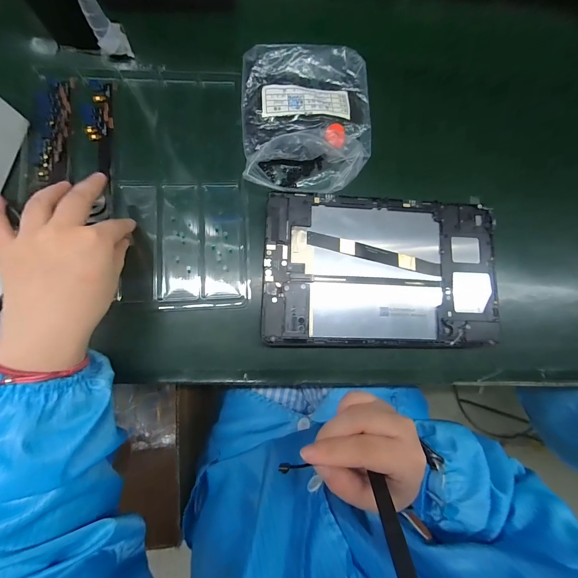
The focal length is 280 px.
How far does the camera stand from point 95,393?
0.221 meters

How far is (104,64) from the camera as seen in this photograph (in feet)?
1.041

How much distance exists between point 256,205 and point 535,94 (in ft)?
1.474

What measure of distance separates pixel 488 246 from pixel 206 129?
1.082ft

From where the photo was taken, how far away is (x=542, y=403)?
626 mm

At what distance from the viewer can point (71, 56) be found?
316mm

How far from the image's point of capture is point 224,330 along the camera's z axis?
0.965 feet

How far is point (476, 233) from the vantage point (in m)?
0.291

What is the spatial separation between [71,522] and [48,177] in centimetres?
31.2

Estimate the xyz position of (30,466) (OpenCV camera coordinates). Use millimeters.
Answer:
(-158, 109, 181)

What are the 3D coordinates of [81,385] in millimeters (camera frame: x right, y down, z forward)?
(-151, 70, 214)

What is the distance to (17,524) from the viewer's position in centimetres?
19.6

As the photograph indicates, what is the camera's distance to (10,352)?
0.638 feet

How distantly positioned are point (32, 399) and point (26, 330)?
0.045 meters

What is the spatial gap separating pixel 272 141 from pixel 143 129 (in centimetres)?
14.2

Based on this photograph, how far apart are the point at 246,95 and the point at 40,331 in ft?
0.973

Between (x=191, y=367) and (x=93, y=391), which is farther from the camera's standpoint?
(x=191, y=367)

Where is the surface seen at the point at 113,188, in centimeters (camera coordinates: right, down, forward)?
(-17.8, -10.2, 29.4)

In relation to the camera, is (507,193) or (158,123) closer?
(158,123)

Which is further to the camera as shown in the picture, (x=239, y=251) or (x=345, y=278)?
(x=239, y=251)

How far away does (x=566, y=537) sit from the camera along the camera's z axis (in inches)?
8.59

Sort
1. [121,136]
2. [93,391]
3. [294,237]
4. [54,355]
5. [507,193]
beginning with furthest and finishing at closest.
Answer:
[507,193], [121,136], [294,237], [93,391], [54,355]

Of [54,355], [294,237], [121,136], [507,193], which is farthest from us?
[507,193]
